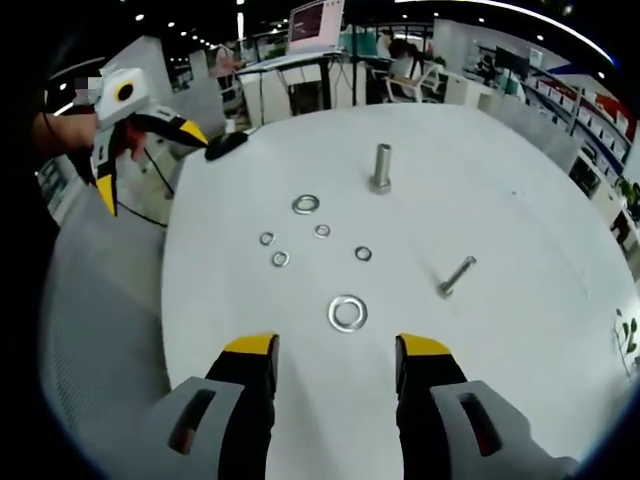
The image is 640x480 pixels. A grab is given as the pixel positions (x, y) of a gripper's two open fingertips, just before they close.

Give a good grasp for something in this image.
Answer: [[367, 165], [397, 170]]

